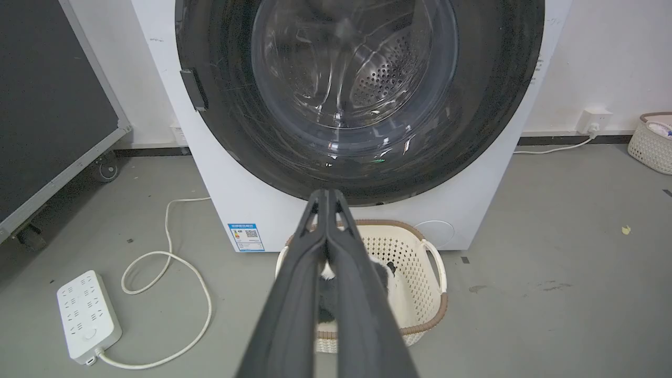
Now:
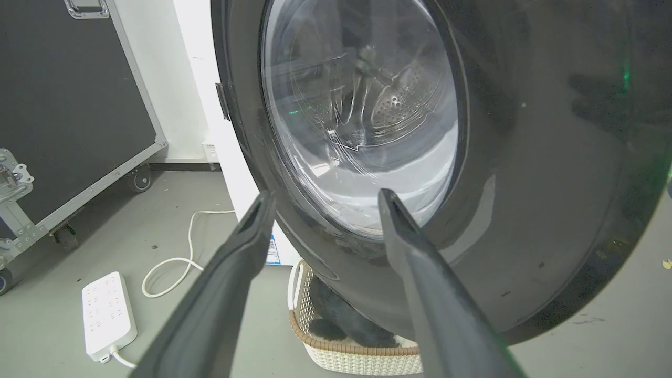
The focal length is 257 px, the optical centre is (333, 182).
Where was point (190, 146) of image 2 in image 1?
[156, 130]
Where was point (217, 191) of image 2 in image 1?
[191, 177]
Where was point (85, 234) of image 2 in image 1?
[52, 231]
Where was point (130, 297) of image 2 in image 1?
[110, 296]
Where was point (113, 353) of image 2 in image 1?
[98, 355]
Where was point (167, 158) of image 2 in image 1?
[133, 144]
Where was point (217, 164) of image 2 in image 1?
[187, 147]
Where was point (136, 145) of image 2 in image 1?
[98, 134]
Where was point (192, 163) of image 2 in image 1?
[161, 147]
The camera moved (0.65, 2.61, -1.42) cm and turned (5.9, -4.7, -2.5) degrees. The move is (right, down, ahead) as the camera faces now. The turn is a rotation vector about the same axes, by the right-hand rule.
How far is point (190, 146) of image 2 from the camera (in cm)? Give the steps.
Match in image 1: (156, 130)
Lens distortion: small
Without the rotation = (156, 130) rotated by (-5.9, 4.7, 2.5) degrees = (190, 152)
Shift in y = 152 − 146 = 6 px, too small to triangulate
Depth ≈ 116.6 cm
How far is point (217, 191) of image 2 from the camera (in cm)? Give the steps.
Match in image 1: (191, 177)
Lens distortion: small
Without the rotation = (191, 177) rotated by (-5.9, 4.7, 2.5) degrees = (217, 198)
Shift in y = 198 − 191 = 7 px, too small to triangulate
Depth ≈ 106.5 cm
